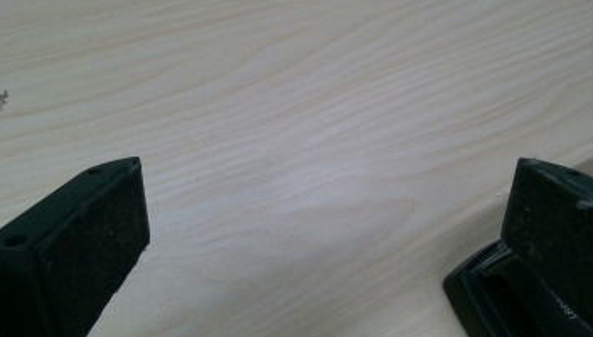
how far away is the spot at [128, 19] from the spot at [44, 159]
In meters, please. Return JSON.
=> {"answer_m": 0.108}
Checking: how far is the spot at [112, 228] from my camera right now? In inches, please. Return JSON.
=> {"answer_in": 3.1}
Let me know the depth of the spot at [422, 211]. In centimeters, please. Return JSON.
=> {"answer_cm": 19.3}
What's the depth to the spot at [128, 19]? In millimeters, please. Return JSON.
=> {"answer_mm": 241}
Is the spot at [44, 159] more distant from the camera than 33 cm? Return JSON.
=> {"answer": false}
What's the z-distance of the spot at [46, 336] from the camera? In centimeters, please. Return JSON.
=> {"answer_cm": 6.1}
